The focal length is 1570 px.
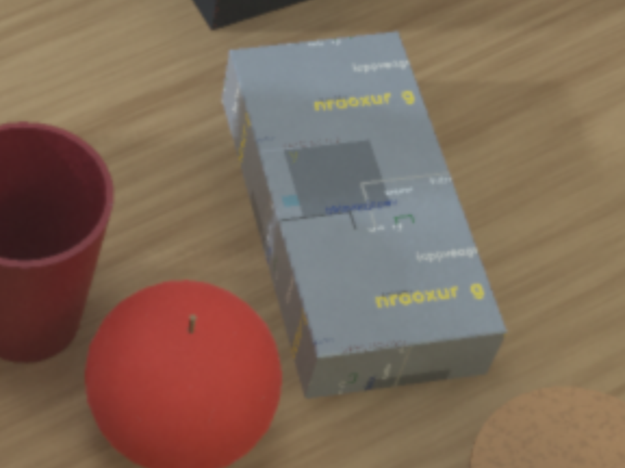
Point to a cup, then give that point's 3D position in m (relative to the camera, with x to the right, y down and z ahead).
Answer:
(24, 217), at (-0.126, -0.008, 0.687)

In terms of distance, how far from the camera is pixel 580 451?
2.303 feet

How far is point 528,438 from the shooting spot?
702mm

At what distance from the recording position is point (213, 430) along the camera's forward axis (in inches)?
24.43

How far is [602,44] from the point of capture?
848mm

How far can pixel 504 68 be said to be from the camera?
2.722 feet

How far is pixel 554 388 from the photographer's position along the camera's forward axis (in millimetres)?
719

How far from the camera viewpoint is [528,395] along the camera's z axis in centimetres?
71.5

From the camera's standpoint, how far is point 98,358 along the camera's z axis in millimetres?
632
